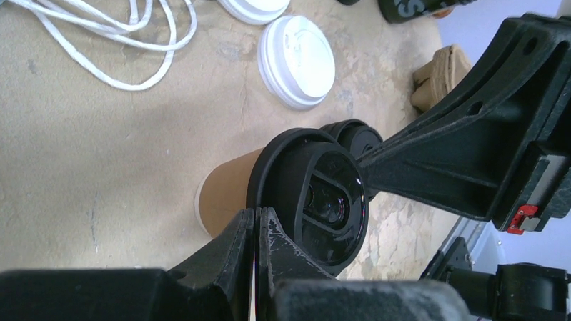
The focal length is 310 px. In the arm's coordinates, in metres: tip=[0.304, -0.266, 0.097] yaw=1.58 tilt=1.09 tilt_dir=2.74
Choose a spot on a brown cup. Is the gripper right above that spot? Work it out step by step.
Brown cup: at (220, 199)
Spot straight below the gripper: (181, 209)
Gap right in the image ≈ 0.008 m
Gap up in the image ≈ 0.007 m
Image right, in the arm's axes = (cos(yaw), sin(yaw)) = (cos(1.58), sin(1.58)) = (-0.009, 1.000)
Image up, in the arm's axes = (-sin(yaw), cos(yaw)) = (-1.000, -0.009)
Move = gap right · image right + gap up · image up = 0.008 · (-0.009, 1.000) + 0.007 · (-1.000, -0.009) = (-0.007, 0.008) m
New position = tip + move = (0.304, -0.266) + (-0.007, 0.008) = (0.297, -0.258) m
Length of the move = √((-0.007)² + 0.008²) = 0.011 m
Lined up (within 0.02 m)? 0.011 < 0.02, so yes
